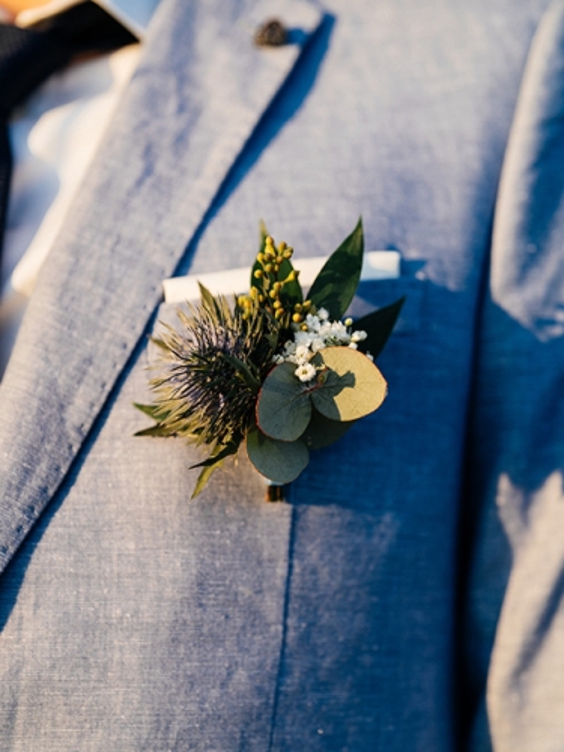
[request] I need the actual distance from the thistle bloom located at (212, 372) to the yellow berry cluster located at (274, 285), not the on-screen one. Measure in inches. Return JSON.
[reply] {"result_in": 1.8}
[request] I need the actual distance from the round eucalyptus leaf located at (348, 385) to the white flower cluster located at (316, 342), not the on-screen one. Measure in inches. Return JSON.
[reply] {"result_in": 0.9}
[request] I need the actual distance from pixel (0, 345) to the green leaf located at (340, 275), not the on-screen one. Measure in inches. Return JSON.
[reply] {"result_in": 8.0}
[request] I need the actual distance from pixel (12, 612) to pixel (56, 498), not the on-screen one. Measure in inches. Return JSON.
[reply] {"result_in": 2.1}
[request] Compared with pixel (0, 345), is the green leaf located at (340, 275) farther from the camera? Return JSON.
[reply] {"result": false}
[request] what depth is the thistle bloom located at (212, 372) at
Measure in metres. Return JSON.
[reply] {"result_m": 0.358}
